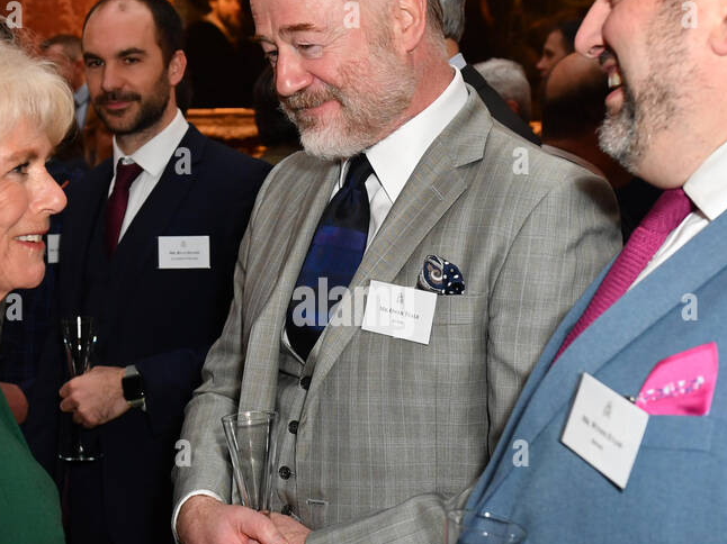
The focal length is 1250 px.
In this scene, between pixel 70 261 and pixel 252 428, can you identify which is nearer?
pixel 252 428

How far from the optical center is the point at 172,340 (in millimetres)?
3651

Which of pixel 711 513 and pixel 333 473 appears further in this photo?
pixel 333 473

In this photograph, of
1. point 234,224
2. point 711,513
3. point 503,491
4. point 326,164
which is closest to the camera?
point 711,513

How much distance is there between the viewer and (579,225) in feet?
6.86

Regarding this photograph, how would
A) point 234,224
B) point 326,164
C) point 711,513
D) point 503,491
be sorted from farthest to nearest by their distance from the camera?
point 234,224 → point 326,164 → point 503,491 → point 711,513

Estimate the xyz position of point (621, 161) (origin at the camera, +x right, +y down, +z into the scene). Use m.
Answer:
(0.32, -0.13, 1.55)

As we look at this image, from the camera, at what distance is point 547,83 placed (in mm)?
3684

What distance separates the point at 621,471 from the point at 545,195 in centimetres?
89

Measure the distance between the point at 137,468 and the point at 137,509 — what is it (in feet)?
0.39

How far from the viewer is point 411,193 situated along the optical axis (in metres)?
2.21

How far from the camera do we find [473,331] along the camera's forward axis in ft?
6.87

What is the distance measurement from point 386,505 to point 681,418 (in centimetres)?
92

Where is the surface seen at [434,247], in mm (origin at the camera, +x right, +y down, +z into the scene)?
(123, -41, 2160)

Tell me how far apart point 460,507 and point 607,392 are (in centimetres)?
38

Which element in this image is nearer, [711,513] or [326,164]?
[711,513]

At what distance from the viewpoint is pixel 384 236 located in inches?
86.5

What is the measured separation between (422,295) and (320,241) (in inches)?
13.6

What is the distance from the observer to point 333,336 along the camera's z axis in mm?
2177

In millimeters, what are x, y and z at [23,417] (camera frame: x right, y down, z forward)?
(-1046, 448, 3805)

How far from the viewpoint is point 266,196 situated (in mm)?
2687

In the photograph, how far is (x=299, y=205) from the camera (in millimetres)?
2546

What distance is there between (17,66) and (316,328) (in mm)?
761
